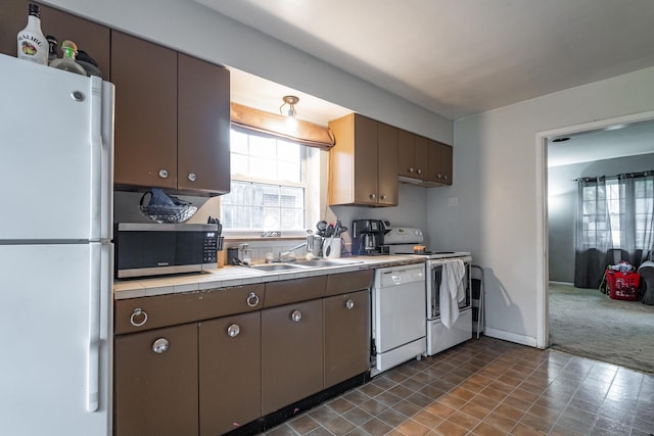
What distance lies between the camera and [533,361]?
2830 millimetres

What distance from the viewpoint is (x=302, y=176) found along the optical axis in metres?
3.04

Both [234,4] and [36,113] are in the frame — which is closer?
[36,113]

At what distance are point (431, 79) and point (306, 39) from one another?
124 centimetres

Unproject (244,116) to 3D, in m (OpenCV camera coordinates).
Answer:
(-0.61, -0.76, 2.40)

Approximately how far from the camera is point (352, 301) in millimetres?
2312

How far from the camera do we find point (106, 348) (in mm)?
1197

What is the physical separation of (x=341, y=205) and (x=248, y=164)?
3.25 ft

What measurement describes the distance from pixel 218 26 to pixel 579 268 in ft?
24.8

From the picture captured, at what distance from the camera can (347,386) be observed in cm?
231

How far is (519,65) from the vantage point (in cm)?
261

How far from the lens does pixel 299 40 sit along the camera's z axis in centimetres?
224

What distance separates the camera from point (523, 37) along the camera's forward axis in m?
2.22

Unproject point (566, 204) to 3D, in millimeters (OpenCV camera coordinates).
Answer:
(5050, -280, 6781)

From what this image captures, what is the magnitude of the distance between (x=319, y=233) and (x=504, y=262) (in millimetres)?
2087

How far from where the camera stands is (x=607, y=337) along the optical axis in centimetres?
346

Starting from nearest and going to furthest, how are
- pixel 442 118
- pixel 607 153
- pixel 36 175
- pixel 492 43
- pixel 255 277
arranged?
pixel 36 175, pixel 255 277, pixel 492 43, pixel 442 118, pixel 607 153

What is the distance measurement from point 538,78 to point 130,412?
3.70m

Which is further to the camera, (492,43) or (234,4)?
(492,43)

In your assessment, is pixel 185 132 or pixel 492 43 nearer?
pixel 185 132

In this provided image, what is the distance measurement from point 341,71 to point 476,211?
2215 mm

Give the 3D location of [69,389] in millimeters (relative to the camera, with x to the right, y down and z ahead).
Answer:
(-900, 601, 1127)

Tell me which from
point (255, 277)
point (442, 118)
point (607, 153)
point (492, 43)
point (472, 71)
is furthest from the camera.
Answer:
point (607, 153)
